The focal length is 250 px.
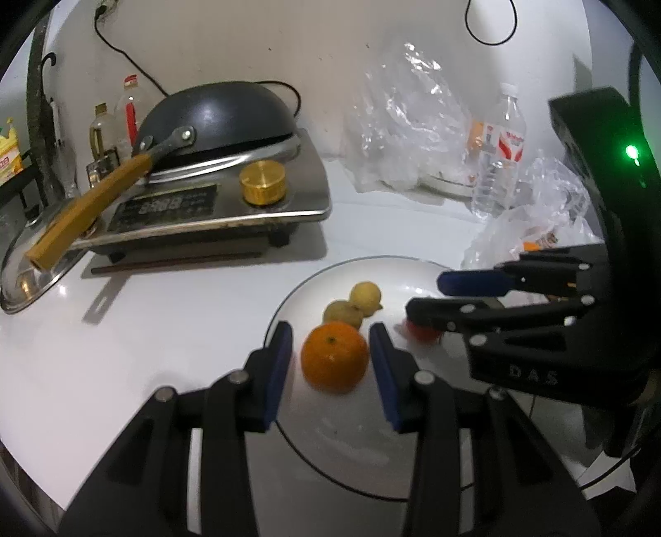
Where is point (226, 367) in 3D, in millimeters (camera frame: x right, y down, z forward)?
(-71, 70, 157)

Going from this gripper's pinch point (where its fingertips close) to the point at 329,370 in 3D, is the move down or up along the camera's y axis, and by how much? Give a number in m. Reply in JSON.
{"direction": "down", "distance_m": 0.019}

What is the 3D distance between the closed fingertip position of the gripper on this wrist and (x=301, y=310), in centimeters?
4.2

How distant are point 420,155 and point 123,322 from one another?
42.6 centimetres

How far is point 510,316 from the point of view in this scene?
0.279 feet

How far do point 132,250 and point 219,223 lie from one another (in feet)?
0.56

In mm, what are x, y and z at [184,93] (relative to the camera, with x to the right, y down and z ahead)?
(-214, -258, 264)

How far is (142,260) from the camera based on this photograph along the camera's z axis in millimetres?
245

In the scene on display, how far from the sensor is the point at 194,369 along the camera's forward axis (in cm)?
15.3

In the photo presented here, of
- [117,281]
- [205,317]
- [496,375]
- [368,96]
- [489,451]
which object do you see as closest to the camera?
[489,451]

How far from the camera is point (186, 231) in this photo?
0.630ft

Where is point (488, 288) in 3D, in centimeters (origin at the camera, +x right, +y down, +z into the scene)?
(10.6, 1.4, 14.2)

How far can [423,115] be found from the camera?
292 mm

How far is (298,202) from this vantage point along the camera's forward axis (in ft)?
0.68

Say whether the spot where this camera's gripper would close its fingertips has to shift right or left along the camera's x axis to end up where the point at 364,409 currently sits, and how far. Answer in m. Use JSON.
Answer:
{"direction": "right", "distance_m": 0.022}

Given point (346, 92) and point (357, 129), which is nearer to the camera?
point (357, 129)

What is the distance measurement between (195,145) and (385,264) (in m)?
0.27

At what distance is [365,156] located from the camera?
14.04 inches

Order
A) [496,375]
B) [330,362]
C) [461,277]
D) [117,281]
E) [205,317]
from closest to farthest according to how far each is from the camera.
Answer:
[496,375] < [330,362] < [461,277] < [205,317] < [117,281]

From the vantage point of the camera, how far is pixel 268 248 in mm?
270

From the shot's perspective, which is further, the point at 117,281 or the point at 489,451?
the point at 117,281

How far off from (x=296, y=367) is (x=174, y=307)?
0.13 meters

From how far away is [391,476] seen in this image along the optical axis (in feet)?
0.30

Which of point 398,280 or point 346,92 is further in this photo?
point 346,92

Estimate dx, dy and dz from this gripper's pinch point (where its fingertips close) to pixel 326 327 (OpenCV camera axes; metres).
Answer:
(0.000, -0.001, 0.007)

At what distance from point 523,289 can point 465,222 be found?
0.24m

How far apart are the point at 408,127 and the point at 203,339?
1.157ft
